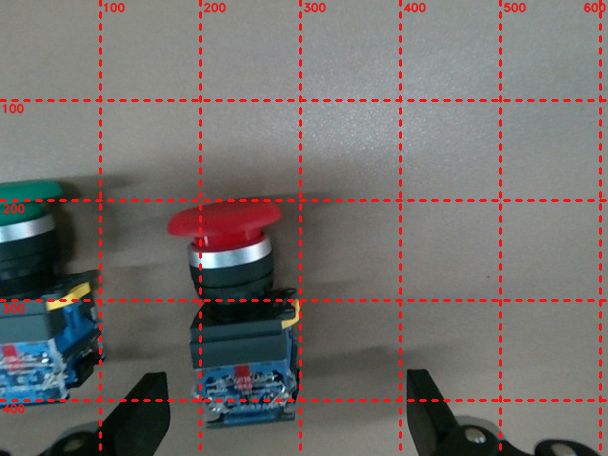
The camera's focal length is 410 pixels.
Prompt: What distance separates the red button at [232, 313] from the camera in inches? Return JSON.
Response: {"estimate_in": 5.8}

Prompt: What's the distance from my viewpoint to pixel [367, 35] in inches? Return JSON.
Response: {"estimate_in": 6.0}

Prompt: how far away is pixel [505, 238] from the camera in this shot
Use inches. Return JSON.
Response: {"estimate_in": 6.5}

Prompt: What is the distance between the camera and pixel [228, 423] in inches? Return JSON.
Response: {"estimate_in": 6.0}

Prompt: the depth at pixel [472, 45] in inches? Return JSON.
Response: {"estimate_in": 6.0}

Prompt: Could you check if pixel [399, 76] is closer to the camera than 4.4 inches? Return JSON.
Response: {"estimate": false}

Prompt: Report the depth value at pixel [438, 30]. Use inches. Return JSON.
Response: {"estimate_in": 5.9}

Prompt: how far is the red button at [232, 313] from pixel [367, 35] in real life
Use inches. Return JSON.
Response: {"estimate_in": 4.5}

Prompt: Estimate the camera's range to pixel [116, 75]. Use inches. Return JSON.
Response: {"estimate_in": 6.1}

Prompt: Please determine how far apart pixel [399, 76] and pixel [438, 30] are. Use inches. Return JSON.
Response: {"estimate_in": 0.9}

